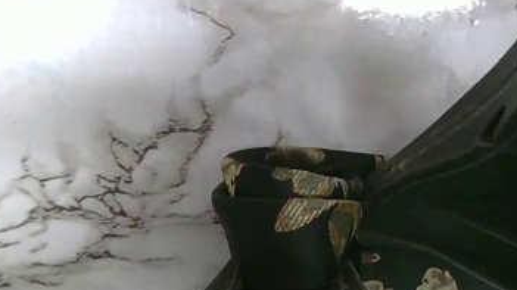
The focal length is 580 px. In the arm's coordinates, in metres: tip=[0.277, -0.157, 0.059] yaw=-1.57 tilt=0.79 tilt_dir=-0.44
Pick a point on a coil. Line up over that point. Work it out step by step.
Coil: pixel (289, 202)
Where the gripper would land: (289, 273)
Offset right in the picture: about -0.008 m
Offset up in the picture: about 0.023 m
Picture right, in the arm's axes = (cos(yaw), sin(yaw)) = (cos(-1.57), sin(-1.57)) = (0.001, -1.000)
Picture up, in the arm's axes = (-sin(yaw), cos(yaw)) = (1.000, 0.001)
Move = offset right * picture right + offset up * picture up = -0.008 * (0.001, -1.000) + 0.023 * (1.000, 0.001) = (0.023, 0.008) m
New position = tip + move = (0.277, -0.157) + (0.023, 0.008) = (0.300, -0.149) m
Length of the move = sqrt(0.023^2 + 0.008^2) = 0.024 m
Lined up before the move (within 0.02 m)? 0.024 >= 0.02, so no
